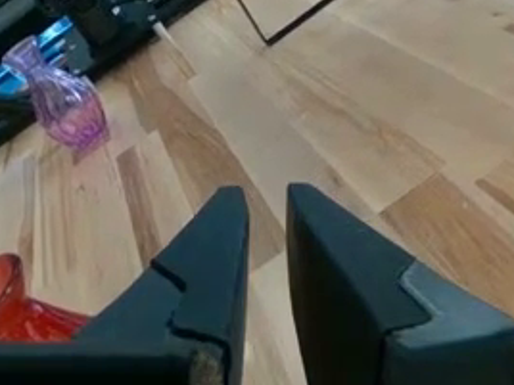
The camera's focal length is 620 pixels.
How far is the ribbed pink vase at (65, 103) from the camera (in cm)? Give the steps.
Actual size ≈ 11.7 cm
Edge pixels: (28, 39), (91, 147)
Size in the image = √((91 − 28)² + (147 − 39)²) = 125 px
Depth = focal length × actual size ÷ size in the image = 620 × 11.7 ÷ 125 = 58.0 cm
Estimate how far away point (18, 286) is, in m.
0.264
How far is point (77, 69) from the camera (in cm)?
74.4
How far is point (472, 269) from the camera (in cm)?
26.4
